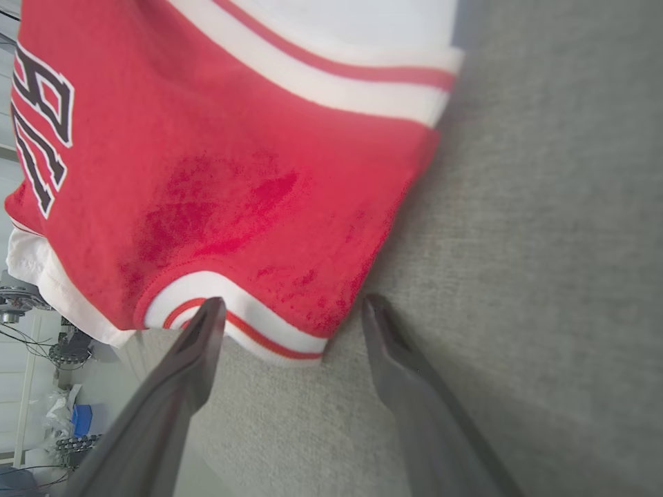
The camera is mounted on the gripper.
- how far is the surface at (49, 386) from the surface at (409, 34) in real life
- 175.4 centimetres
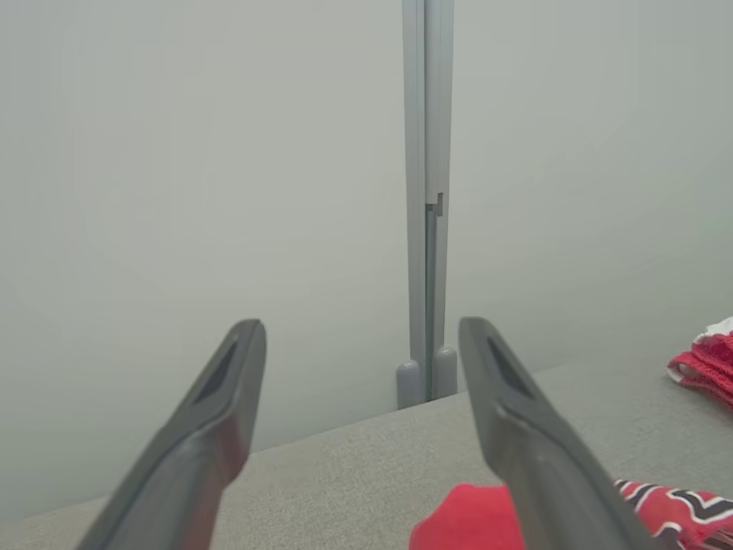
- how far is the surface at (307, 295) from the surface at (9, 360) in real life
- 34.8 centimetres
